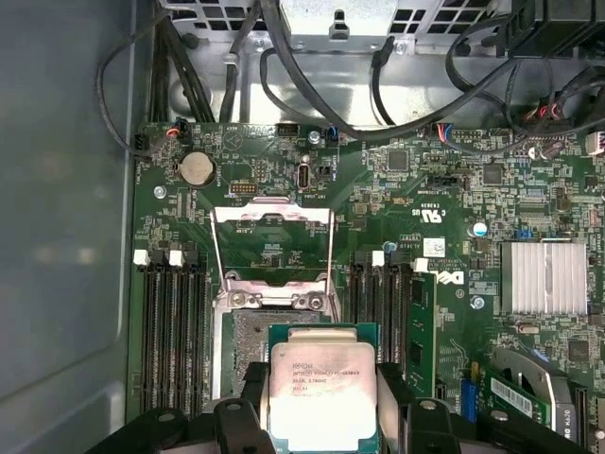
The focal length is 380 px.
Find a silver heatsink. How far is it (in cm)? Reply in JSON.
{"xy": [543, 273], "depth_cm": 21.4}
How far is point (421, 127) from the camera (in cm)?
22.7
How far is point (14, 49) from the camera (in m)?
0.136
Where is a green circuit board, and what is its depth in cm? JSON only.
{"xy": [406, 198], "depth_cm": 22.9}
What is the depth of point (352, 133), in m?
0.211
